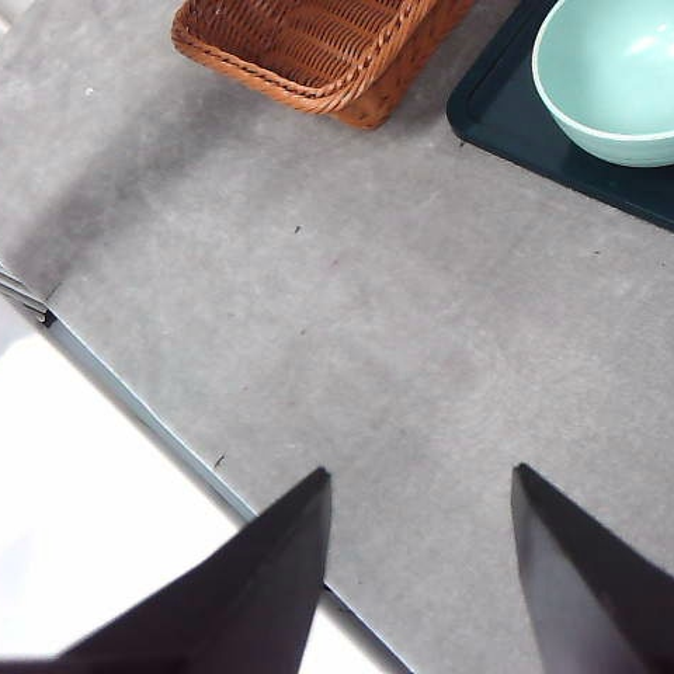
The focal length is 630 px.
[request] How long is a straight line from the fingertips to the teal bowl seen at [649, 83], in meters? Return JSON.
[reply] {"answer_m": 0.328}
